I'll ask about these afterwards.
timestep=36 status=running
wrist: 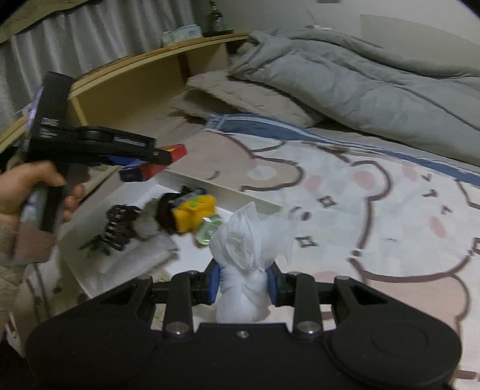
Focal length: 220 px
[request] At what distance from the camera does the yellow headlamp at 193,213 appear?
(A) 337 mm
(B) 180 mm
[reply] (A)
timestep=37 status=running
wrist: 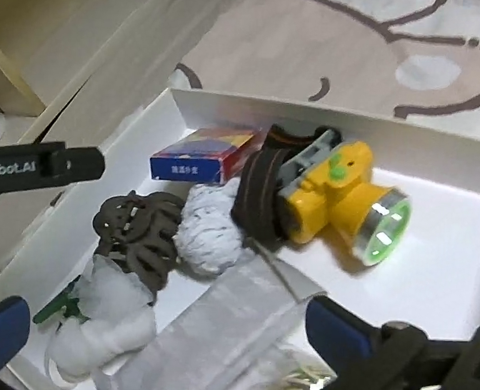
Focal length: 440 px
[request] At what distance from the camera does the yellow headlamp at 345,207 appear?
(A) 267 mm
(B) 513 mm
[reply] (A)
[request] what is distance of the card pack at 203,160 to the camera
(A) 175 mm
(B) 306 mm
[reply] (B)
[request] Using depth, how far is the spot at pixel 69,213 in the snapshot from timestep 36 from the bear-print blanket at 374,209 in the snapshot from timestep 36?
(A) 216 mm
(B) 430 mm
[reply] (B)
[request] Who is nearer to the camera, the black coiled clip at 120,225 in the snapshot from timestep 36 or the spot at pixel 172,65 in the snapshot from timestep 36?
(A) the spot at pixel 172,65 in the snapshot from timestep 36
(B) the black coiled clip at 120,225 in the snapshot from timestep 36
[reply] (B)
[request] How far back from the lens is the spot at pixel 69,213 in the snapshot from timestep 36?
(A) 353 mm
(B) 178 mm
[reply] (B)
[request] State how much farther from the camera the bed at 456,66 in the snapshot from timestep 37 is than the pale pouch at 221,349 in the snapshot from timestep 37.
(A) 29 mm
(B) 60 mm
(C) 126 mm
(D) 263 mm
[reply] (C)
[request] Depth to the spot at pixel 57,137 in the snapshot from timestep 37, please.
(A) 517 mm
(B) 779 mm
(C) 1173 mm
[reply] (A)
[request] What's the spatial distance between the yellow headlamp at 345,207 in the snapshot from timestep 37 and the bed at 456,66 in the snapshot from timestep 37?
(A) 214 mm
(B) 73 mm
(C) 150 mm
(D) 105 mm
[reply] (A)
